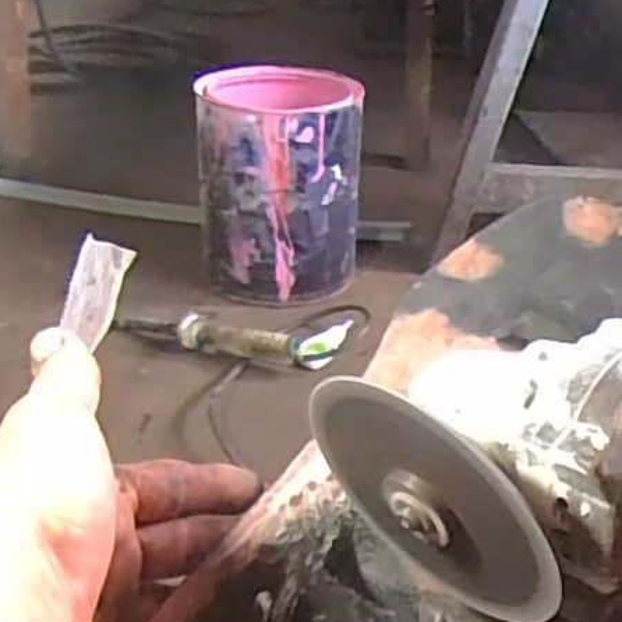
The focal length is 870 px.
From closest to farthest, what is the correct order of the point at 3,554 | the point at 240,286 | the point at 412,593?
the point at 3,554
the point at 412,593
the point at 240,286

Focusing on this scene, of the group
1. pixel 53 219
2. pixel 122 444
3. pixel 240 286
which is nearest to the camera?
pixel 122 444

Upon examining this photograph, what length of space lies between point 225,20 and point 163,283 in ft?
3.983

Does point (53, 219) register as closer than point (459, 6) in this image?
Yes

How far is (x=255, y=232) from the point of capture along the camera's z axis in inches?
32.27

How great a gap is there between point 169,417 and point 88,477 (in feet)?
1.535

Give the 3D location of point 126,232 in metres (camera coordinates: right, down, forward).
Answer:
(-0.215, -0.092, 1.022)

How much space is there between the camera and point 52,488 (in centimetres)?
24.5

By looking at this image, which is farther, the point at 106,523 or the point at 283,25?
the point at 283,25

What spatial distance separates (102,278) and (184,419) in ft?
0.489

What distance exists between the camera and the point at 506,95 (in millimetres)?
835

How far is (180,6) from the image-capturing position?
195.7cm

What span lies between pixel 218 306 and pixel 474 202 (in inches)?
11.08

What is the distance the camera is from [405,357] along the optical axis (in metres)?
0.366

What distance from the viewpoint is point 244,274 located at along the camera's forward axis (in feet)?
2.758

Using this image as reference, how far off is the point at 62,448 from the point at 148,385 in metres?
0.497

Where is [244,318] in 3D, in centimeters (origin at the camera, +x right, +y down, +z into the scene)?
(-6.3, 0.7, 84.2)

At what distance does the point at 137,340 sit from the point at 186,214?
274 millimetres

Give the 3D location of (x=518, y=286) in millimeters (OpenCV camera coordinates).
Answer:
(87, -10, 365)

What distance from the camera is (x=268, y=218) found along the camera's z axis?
0.812 metres

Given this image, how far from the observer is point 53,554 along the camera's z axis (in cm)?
23.6

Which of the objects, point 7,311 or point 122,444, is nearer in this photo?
point 122,444

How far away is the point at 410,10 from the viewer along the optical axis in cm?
169.1
